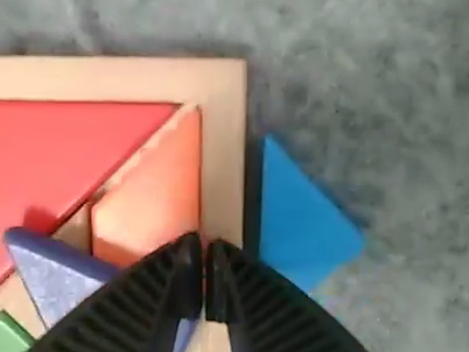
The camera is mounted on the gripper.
How far from the camera would you say the purple triangle @ (53,277) is?

0.12 m

Quick one: is the orange triangle @ (158,195) under 0.06 m wide? Reply YES or NO.

YES

Measure the orange triangle @ (158,195) for me, longest side.

0.03 m

